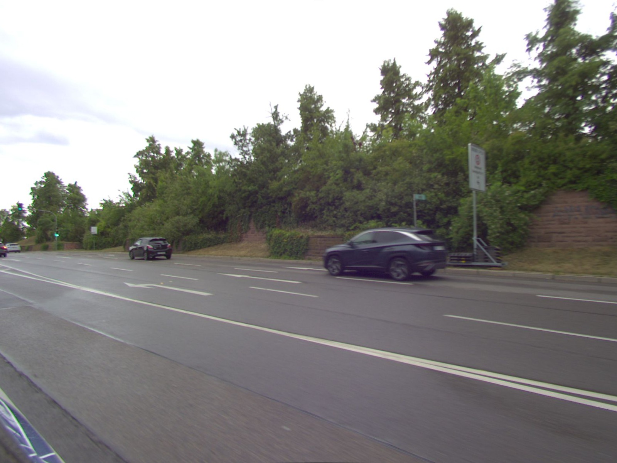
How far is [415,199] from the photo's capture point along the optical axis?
15.7 metres

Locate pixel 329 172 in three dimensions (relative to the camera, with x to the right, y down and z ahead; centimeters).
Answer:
(112, -310, 2068)

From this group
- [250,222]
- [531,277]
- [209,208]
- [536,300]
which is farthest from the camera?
[209,208]

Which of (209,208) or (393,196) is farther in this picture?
(209,208)

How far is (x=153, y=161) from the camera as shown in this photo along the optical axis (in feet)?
153

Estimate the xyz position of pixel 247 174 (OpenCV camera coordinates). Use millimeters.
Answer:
(-4258, -3898, 27166)

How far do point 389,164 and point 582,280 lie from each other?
9269 mm

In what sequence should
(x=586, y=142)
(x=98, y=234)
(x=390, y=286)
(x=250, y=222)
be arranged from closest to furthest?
(x=390, y=286) < (x=586, y=142) < (x=250, y=222) < (x=98, y=234)

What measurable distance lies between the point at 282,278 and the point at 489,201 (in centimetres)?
832

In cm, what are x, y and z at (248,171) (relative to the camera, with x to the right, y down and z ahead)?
(-423, -405, 2715)

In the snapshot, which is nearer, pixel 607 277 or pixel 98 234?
pixel 607 277

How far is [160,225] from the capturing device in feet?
113

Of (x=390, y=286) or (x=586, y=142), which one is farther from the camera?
(x=586, y=142)

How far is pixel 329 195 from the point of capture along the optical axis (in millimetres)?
19584

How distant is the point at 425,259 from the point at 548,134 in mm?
8354

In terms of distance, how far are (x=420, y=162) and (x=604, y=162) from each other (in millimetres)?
7143

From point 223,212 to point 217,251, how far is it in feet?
14.5

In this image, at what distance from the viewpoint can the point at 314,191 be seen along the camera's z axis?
20.5 metres

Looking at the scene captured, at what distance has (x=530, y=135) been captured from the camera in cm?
1444

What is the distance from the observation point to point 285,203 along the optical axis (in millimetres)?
25037

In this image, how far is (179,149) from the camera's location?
233ft

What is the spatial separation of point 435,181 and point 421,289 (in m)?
8.39

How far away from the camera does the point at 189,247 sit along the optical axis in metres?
29.6
